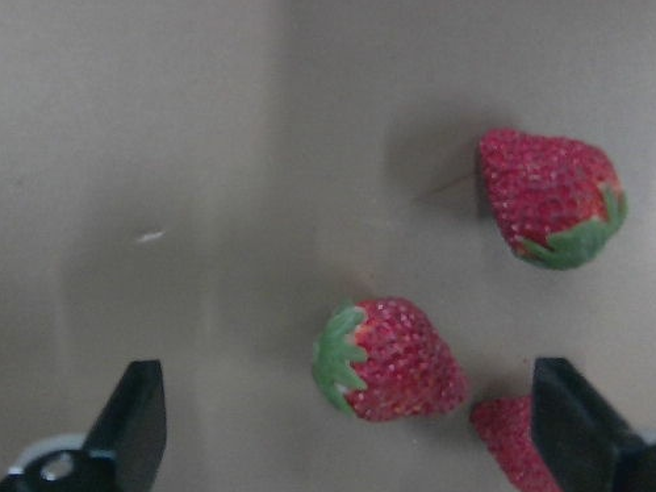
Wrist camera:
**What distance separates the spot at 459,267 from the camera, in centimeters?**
Roughly 17.3 cm.

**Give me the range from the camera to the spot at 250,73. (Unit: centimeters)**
Looks like 13.9 cm.

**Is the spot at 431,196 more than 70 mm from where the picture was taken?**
yes

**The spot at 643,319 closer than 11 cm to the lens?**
no

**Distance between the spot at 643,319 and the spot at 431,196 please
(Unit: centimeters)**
Roughly 8.7 cm.

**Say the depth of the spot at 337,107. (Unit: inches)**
Close to 5.8 in.

